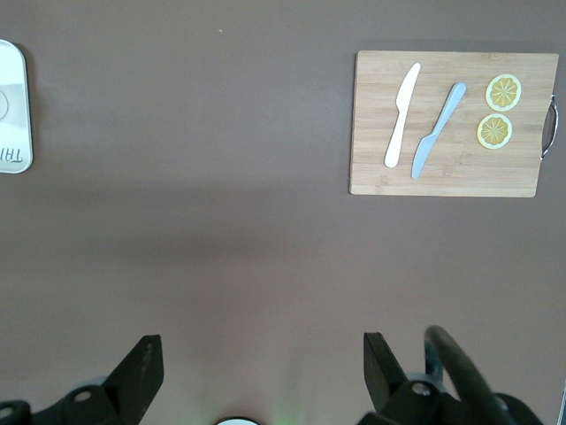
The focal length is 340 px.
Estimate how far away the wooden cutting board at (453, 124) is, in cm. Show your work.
Physical size ≈ 32.4 cm
Edges: (354, 122), (543, 126)
Size in the image = √((543 - 354)² + (126 - 122)²) = 189 px
Depth = focal length × physical size / size in the image = 340 × 32.4 / 189 = 58.3 cm
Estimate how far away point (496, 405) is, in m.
0.092
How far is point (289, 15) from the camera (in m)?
0.559
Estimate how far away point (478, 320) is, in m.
0.656
